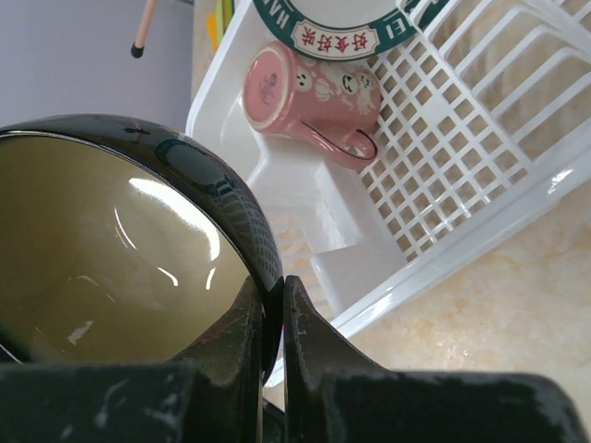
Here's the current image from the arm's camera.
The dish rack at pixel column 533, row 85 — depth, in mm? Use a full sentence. The z-distance from the camera to the dish rack at pixel column 533, row 85 is 305 mm.
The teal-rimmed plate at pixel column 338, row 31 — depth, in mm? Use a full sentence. The z-distance from the camera to the teal-rimmed plate at pixel column 338, row 31 is 360 mm.
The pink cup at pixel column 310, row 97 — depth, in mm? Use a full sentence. The z-distance from the camera to the pink cup at pixel column 310, row 97 is 361 mm.
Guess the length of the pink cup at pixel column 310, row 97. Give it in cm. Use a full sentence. A ruler laid along the pink cup at pixel column 310, row 97 would read about 13.7 cm.
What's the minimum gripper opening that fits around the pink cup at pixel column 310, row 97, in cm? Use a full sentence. The real width of the pink cup at pixel column 310, row 97 is roughly 7.6 cm.
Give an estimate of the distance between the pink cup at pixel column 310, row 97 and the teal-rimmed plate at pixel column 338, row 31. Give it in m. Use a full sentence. The estimated distance from the teal-rimmed plate at pixel column 338, row 31 to the pink cup at pixel column 310, row 97 is 0.065 m.
